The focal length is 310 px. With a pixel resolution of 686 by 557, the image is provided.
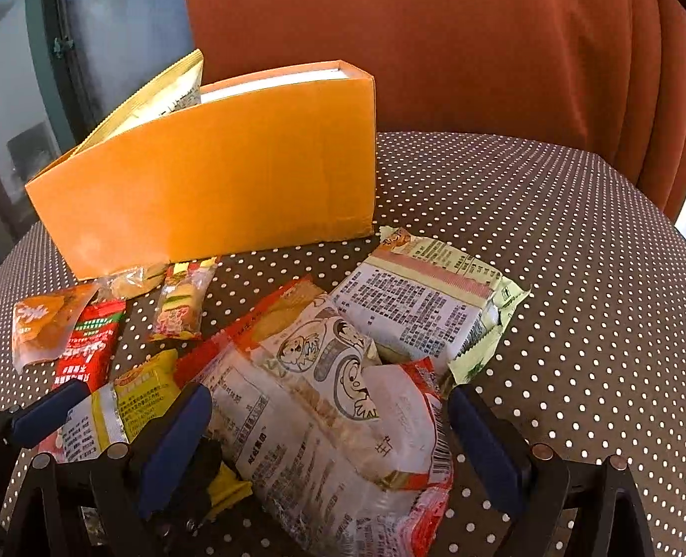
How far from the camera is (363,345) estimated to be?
9.7 centimetres

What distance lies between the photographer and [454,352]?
0.119m

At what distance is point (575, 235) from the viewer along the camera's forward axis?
212mm

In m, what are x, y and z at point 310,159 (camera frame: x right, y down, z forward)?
(-0.018, -0.069, 0.168)

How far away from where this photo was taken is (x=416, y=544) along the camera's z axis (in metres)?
0.062

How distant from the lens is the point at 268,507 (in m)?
0.081

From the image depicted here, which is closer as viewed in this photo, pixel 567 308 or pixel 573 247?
pixel 567 308

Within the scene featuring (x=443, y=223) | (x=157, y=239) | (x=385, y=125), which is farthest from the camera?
(x=385, y=125)

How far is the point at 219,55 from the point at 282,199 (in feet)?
0.953

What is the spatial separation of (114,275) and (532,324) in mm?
302

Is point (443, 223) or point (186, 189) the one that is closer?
point (186, 189)

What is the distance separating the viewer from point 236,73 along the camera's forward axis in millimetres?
319

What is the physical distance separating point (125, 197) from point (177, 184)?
1.67 inches

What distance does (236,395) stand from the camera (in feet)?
0.335

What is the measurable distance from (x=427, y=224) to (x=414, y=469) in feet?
0.611

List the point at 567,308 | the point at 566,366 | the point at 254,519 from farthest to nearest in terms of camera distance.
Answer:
1. the point at 567,308
2. the point at 566,366
3. the point at 254,519

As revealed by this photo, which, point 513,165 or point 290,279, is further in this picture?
point 513,165

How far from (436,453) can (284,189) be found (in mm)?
161

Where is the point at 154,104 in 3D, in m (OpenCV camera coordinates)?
(-0.145, -0.141, 0.179)

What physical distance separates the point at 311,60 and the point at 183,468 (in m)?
0.420

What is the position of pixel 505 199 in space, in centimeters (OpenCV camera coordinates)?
(15.3, -7.6, 25.3)

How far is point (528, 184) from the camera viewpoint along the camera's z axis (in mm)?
275

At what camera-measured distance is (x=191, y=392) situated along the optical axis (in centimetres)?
9.0
